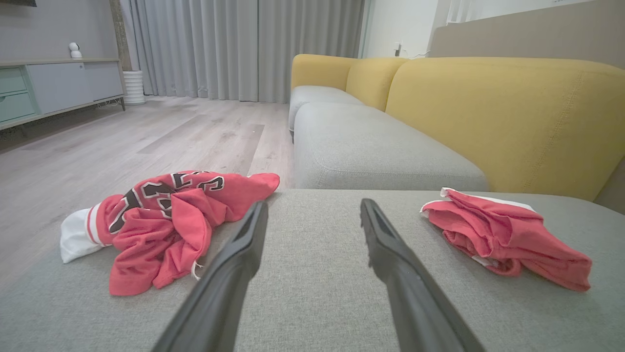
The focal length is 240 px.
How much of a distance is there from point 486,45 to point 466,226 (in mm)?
1370

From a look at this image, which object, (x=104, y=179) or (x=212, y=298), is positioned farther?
(x=104, y=179)

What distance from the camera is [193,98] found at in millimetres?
3443

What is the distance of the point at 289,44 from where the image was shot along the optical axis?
3298 mm

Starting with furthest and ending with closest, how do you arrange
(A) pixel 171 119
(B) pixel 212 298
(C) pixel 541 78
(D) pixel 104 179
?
(A) pixel 171 119
(D) pixel 104 179
(C) pixel 541 78
(B) pixel 212 298

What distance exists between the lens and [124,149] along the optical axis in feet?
4.96

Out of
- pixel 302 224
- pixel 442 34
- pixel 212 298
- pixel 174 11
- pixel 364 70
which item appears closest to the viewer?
pixel 212 298

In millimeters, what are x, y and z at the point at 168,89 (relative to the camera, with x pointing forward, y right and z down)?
(3387, -2075, -1408)

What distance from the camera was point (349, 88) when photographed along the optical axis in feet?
8.34

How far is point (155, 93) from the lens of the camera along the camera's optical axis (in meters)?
3.38

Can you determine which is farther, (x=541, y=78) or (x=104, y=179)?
(x=104, y=179)

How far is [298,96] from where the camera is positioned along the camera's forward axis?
6.532 feet

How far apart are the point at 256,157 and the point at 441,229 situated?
1363 millimetres

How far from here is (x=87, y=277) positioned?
24.4 cm

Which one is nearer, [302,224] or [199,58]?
[302,224]

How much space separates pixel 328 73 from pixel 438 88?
184.4 centimetres

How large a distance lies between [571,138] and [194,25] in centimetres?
387.4

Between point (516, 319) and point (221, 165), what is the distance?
1429 millimetres

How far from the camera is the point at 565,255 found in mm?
228

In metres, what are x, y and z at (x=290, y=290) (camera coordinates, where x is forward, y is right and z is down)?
(0.240, -0.022, 0.105)

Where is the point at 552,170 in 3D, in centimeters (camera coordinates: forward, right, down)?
(62.4, 65.8, -4.3)

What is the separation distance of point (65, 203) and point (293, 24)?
10.778 feet

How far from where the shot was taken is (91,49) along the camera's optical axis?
2.34m
